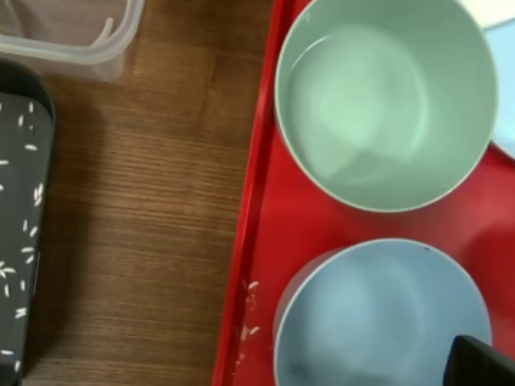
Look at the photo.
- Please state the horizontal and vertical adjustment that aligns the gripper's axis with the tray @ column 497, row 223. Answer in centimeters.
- Move the gripper 17.4 cm to the right and 7.3 cm down.
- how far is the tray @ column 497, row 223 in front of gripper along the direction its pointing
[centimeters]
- Something like 18.7 cm.
